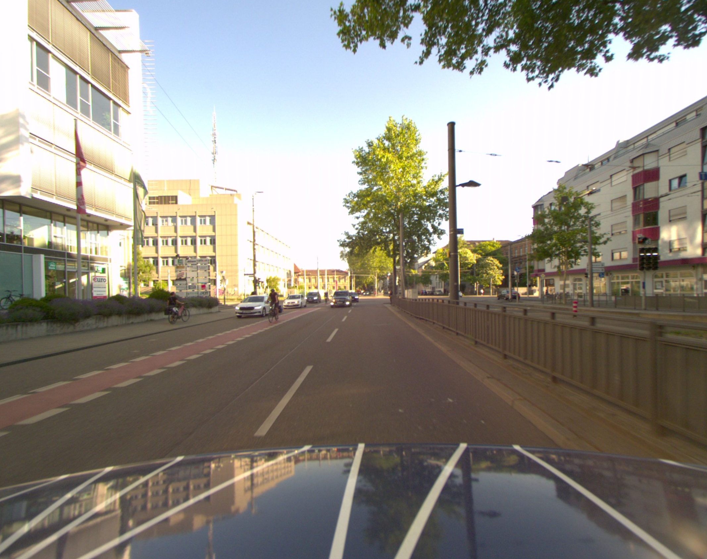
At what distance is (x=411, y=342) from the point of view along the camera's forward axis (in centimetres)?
963

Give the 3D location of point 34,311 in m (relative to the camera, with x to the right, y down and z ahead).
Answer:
(-11.49, 1.19, 11.19)

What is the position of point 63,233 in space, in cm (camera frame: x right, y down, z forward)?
(-2110, -331, 2279)

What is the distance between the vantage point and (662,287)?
3098 cm

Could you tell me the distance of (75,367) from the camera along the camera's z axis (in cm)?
764

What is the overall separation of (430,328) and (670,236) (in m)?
30.5

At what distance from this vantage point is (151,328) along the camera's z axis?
48.1ft

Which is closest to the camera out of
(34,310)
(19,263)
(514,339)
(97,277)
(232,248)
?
(514,339)

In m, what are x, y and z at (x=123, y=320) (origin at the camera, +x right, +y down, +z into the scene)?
(-11.09, 2.03, 14.84)

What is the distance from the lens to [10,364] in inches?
311

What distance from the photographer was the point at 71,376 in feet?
22.4

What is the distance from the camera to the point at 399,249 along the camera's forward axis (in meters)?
25.6

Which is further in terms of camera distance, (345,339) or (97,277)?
(97,277)

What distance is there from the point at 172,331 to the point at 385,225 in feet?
56.8

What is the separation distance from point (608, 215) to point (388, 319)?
3273cm

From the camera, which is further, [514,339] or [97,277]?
[97,277]

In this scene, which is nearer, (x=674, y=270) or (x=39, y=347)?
(x=39, y=347)

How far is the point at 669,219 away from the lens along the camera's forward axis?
2682cm

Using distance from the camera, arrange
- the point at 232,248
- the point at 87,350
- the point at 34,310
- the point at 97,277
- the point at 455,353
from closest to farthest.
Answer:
the point at 455,353 < the point at 87,350 < the point at 34,310 < the point at 97,277 < the point at 232,248

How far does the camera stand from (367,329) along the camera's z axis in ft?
41.1

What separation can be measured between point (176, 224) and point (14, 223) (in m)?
55.4

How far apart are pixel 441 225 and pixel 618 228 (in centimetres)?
2233

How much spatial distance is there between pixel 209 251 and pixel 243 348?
68000mm
